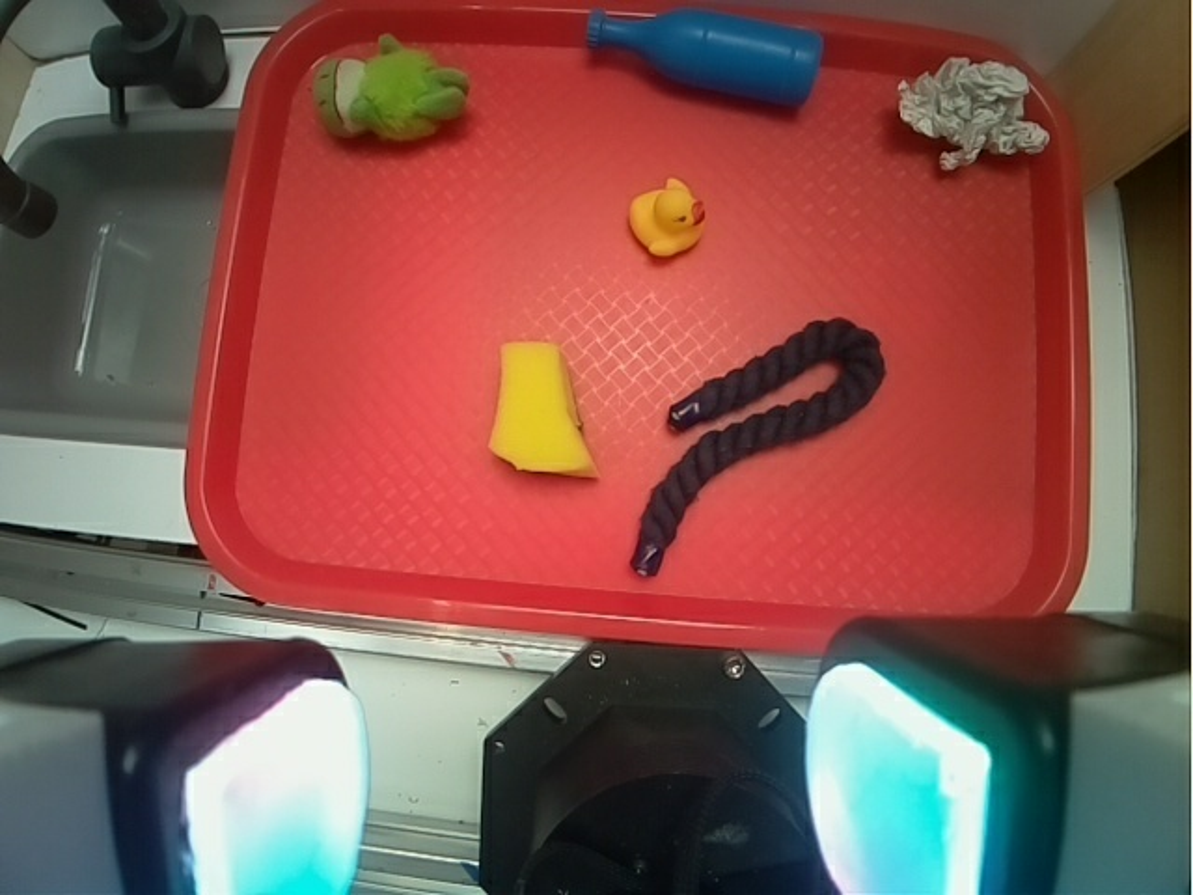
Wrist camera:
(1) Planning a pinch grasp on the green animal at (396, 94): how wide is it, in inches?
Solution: 1.9 inches.
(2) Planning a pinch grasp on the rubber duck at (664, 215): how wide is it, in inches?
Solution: 1.3 inches.
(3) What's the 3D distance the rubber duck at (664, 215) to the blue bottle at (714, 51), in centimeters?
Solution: 8.4 centimeters.
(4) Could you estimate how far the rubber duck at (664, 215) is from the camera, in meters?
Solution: 0.275 meters.
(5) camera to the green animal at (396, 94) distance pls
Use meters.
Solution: 0.276 meters.
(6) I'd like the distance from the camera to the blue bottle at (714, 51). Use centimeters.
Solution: 27.7 centimeters.
